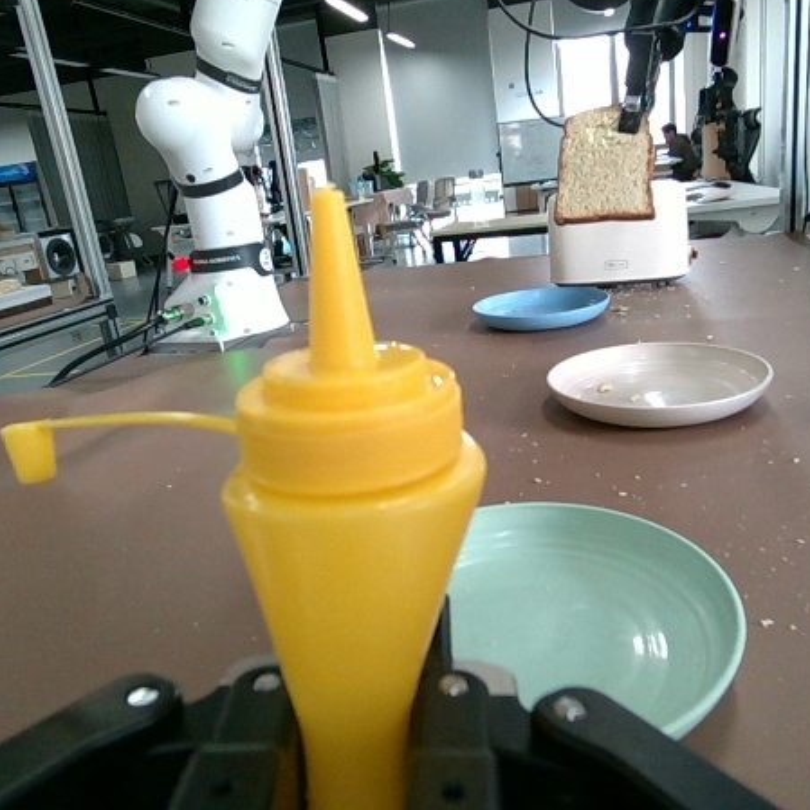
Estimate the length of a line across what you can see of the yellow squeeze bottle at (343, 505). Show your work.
True span ≈ 3.9 cm
Edges: (241, 545), (480, 454)
Span in pixels = √((480 - 241)² + (545 - 454)²) = 256 px
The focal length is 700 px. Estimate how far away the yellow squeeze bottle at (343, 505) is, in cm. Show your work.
Depth = focal length · true span / span in pixels = 700 · 3.9 / 256 = 10.7 cm
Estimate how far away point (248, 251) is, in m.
1.103
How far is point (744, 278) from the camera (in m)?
1.132
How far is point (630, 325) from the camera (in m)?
0.929
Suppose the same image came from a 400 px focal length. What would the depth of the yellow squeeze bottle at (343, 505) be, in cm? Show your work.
Depth = focal length · true span / span in pixels = 400 · 3.9 / 256 = 6.1 cm
